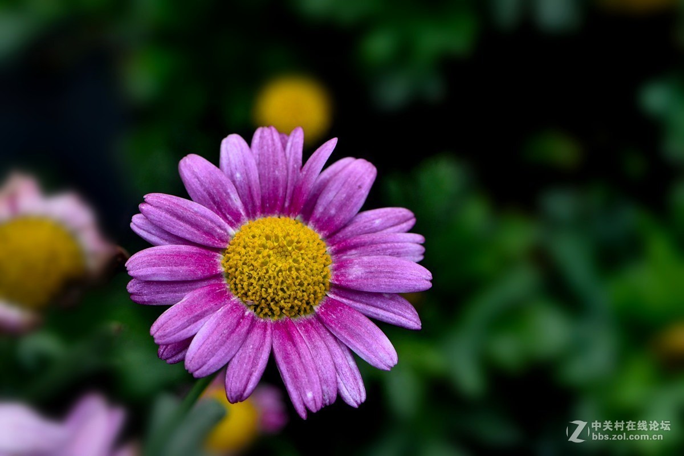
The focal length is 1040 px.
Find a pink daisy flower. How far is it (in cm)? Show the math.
Pixel: (276, 268)
Opposite edges: (133, 219), (418, 318)
Size in the image = √((418 − 133)² + (318 − 219)²) = 302 px
Actual size ≈ 4.2 cm
Depth = focal length × actual size ÷ size in the image = 1040 × 4.2 ÷ 302 = 14.5 cm
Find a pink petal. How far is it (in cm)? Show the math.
Pixel: (381, 275)
Opposite edges: (332, 271), (431, 278)
Size in the image = √((431 − 332)² + (278 − 271)²) = 99 px
Actual size ≈ 1.4 cm
Depth = focal length × actual size ÷ size in the image = 1040 × 1.4 ÷ 99 = 14.7 cm
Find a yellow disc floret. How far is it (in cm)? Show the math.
Pixel: (277, 267)
Opposite edges: (229, 244), (327, 292)
Size in the image = √((327 − 229)² + (292 − 244)²) = 109 px
Actual size ≈ 1.5 cm
Depth = focal length × actual size ÷ size in the image = 1040 × 1.5 ÷ 109 = 14.3 cm
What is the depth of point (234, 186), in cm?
14.7
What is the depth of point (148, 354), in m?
0.20
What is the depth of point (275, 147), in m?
0.15
